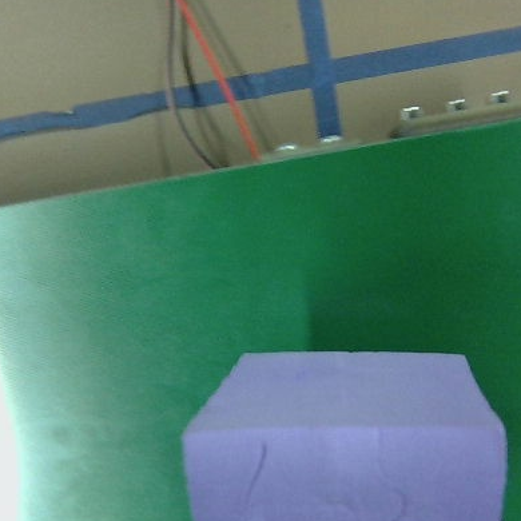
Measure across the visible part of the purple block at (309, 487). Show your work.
True size ≈ 6.2 cm
Edges: (189, 487), (502, 487)
Apparent size = 502 - 189 = 313 px
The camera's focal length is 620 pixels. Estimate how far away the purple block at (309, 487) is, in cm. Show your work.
Depth = focal length × true size / apparent size = 620 × 6.2 / 313 = 12.3 cm
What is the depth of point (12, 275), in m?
0.195
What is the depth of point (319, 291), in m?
0.194
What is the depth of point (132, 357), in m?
0.198
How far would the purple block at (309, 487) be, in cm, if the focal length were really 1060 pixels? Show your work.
Depth = focal length × true size / apparent size = 1060 × 6.2 / 313 = 21.0 cm
